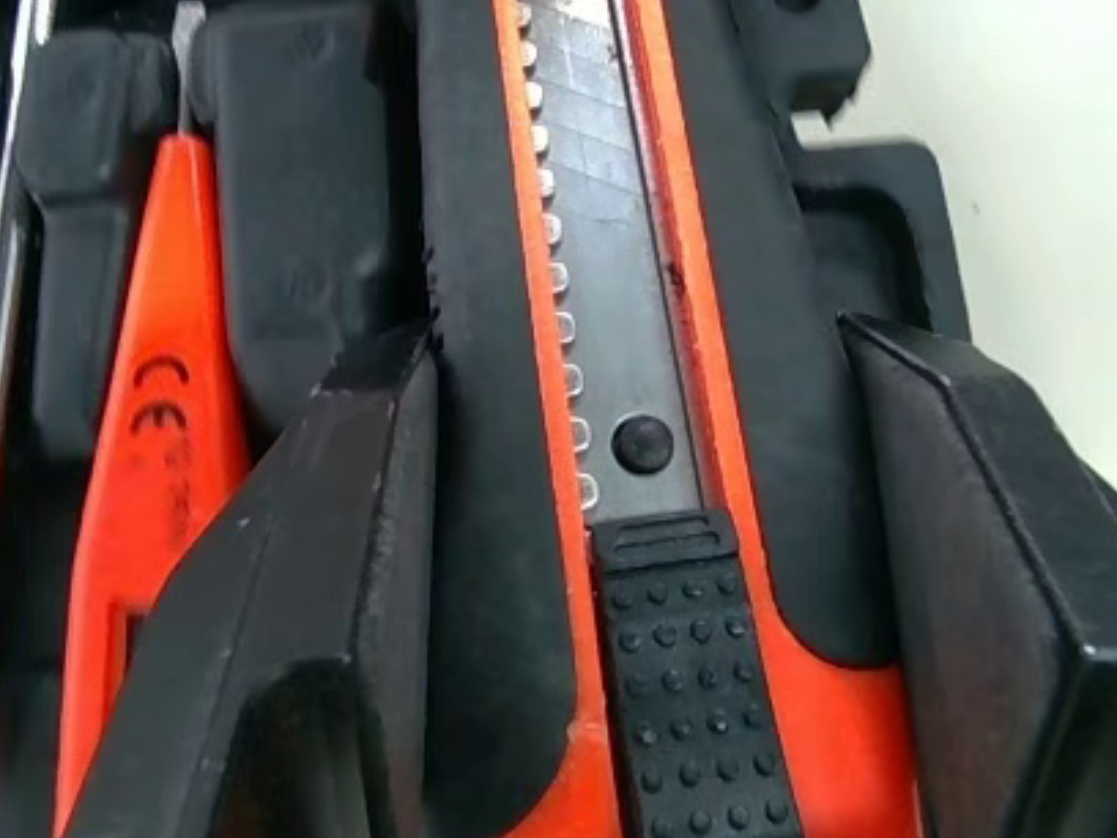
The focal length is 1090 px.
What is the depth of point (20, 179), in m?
0.120
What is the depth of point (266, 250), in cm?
11.2
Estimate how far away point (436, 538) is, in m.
0.083
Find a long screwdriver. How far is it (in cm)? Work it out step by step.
Pixel: (173, 453)
Edge pixels: (104, 417), (244, 444)
Size in the image = sqrt((244 - 104)**2 + (444 - 417)**2) = 143 px
Real size ~ 1.4 cm
Depth = focal length * real size / size in the image = 1090 * 1.4 / 143 = 10.7 cm
